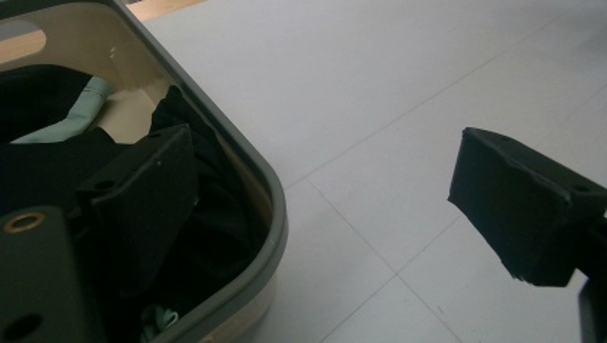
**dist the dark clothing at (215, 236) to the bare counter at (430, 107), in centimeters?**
Approximately 23.0 centimeters.

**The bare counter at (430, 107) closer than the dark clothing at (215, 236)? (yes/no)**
No.

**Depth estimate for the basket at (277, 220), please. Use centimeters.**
Approximately 11.5 centimeters.

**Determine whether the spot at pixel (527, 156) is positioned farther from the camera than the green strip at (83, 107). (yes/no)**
No.

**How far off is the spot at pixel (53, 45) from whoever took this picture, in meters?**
Approximately 0.239 meters.

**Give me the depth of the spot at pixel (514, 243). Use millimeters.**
Approximately 75 millimeters.

